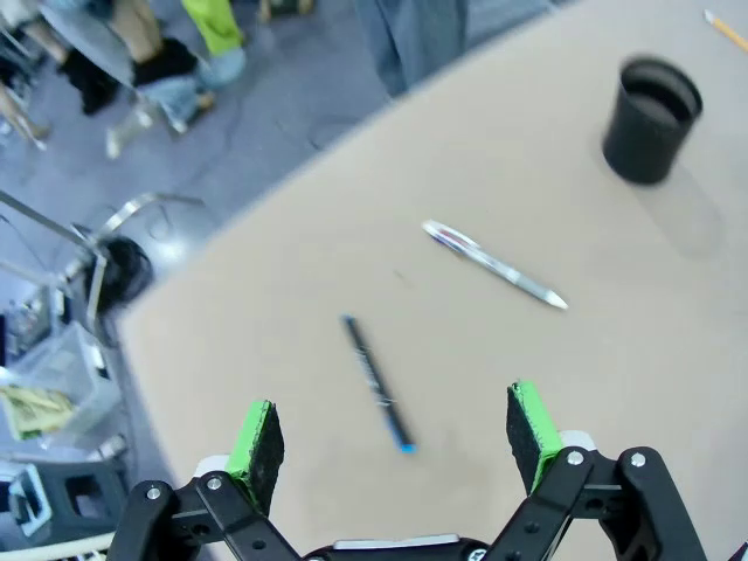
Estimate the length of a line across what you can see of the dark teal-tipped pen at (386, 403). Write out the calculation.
Real size ≈ 13.5 cm
Endpoints: (345, 316), (409, 452)
Apparent size = sqrt((409 - 345)^2 + (452 - 316)^2) = 150 px
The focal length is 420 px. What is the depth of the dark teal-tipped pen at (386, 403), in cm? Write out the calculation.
Distance from the camera = focal length * real size / apparent size = 420 * 13.5 / 150 = 37.8 cm
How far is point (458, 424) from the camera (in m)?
0.340
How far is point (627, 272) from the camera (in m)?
0.336
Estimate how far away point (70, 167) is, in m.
2.134
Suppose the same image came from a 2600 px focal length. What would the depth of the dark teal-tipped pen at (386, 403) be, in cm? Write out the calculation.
Distance from the camera = focal length * real size / apparent size = 2600 * 13.5 / 150 = 234.0 cm
